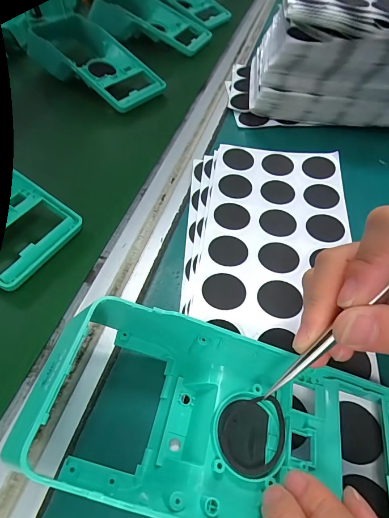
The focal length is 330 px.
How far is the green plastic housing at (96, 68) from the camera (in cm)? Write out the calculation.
Endpoints: (31, 23), (148, 101)
Real size ≈ 17.7 cm
Size in pixels = √((148 − 31)² + (101 − 23)²) = 141 px
Depth = focal length × real size ÷ size in pixels = 330 × 17.7 ÷ 141 = 41.4 cm
